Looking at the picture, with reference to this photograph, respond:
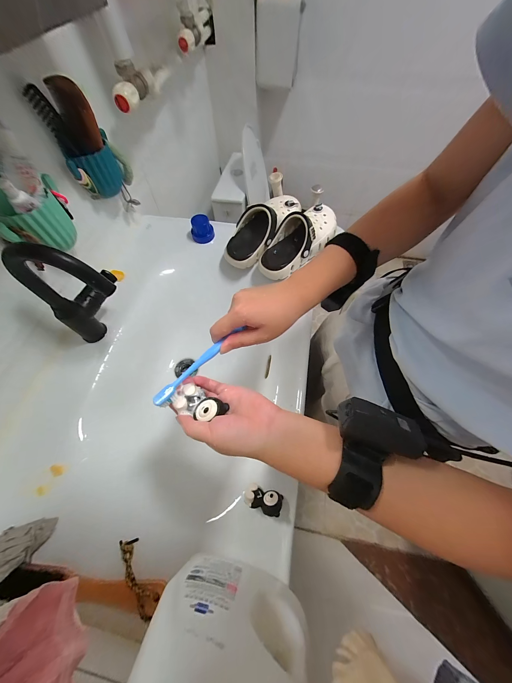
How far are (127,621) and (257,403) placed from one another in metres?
0.35

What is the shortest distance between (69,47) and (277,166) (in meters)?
1.11

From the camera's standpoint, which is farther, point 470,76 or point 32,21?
point 470,76

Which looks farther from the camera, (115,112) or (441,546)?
(115,112)

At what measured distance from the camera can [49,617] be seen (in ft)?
0.75

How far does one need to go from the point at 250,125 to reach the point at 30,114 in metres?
0.83

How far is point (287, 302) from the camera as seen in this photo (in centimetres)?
25.9

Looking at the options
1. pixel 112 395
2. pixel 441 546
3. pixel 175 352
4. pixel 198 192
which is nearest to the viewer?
pixel 441 546

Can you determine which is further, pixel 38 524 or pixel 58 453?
pixel 58 453

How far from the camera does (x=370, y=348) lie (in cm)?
32.8

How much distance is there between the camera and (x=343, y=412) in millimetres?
203

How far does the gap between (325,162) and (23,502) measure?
5.868 feet

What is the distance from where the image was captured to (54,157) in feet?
1.39

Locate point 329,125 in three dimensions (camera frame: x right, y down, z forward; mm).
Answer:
(384, -1127, 1197)

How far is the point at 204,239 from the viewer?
2.057ft

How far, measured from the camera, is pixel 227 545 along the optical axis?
0.36m

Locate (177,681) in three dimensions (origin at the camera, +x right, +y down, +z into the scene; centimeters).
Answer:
(-4.8, 20.6, 14.2)

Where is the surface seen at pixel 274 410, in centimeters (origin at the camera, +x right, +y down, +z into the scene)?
(1.9, 6.9, 23.1)

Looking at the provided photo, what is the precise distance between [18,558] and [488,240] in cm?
63.2

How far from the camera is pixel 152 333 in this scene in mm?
599

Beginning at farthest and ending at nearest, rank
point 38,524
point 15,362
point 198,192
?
1. point 198,192
2. point 15,362
3. point 38,524

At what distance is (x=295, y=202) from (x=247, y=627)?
2.405ft

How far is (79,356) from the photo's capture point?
496 mm
